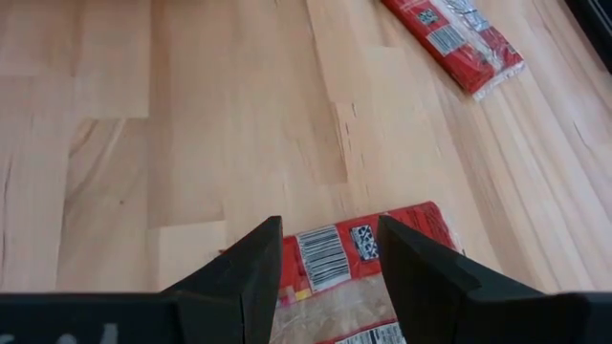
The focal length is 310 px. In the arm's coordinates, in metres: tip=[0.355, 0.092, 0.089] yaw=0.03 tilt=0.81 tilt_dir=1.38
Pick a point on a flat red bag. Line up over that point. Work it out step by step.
Flat red bag: pixel (359, 263)
Going straight down, the gripper lands at: (289, 261)
Gap right in the image ≈ 0.044 m
Gap up in the image ≈ 0.001 m
Image right, in the arm's axes = (cos(yaw), sin(yaw)) = (cos(0.03), sin(0.03)) = (1.000, 0.030)
Image up, in the arm's axes = (-sin(yaw), cos(yaw)) = (-0.030, 1.000)
Move = gap right × image right + gap up × image up = 0.044 × (1.000, 0.030) + 0.001 × (-0.030, 1.000) = (0.044, 0.002) m
Goal = tip + move = (0.355, 0.092) + (0.044, 0.002) = (0.399, 0.094) m
Length of the move = √(0.044² + 0.002²) = 0.044 m
Lined up before the move (within 0.02 m)? 0.044 ≥ 0.02, so no
